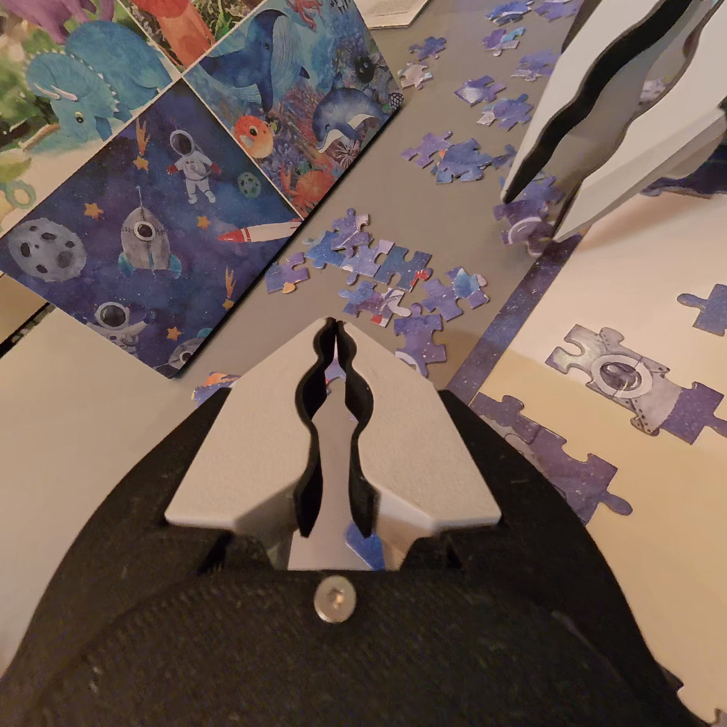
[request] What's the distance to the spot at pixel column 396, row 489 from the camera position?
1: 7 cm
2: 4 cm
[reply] 1
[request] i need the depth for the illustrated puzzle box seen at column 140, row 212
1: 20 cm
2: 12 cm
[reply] 1
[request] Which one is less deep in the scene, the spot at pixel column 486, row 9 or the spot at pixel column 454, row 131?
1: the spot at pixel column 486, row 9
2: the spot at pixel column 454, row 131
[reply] 2
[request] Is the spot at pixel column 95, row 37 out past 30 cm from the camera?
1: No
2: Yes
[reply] 1
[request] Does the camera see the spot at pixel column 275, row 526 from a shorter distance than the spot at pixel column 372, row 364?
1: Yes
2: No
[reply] 1
